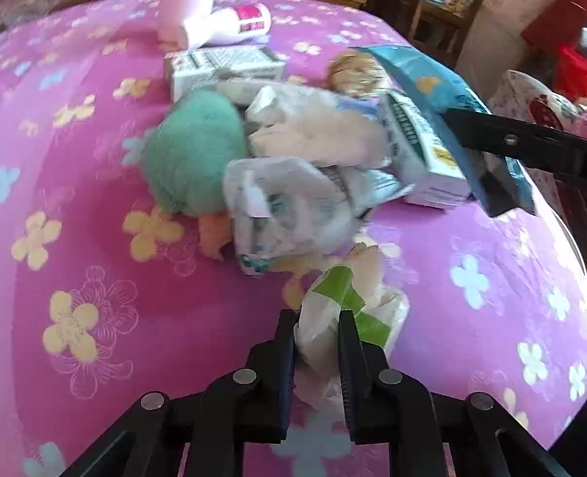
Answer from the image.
Query: Find the depth of the teal plush toy at x=192, y=159.
A) 13 cm
B) 8 cm
Result: A)
Query: Need depth of the blue bag at x=432, y=85 from the camera.
A) 12 cm
B) 22 cm
Result: A)
Query: Need the closer of the spot at pixel x=177, y=213 and the crumpled plastic bag at x=290, y=208 to the camera.
A) the spot at pixel x=177, y=213
B) the crumpled plastic bag at x=290, y=208
Result: B)
Query: Tell me how far into the scene the spot at pixel x=80, y=368 sits, measured from the camera.
A) 11 cm
B) 18 cm
C) 6 cm
D) 31 cm
Result: A)
Query: Tell me if the spot at pixel x=481, y=37 is farther away than the spot at pixel x=447, y=378.
A) No
B) Yes
Result: B)
Query: So how far away from us is the spot at pixel x=538, y=415 in this picture?
A) 13 cm
B) 19 cm
Result: A)
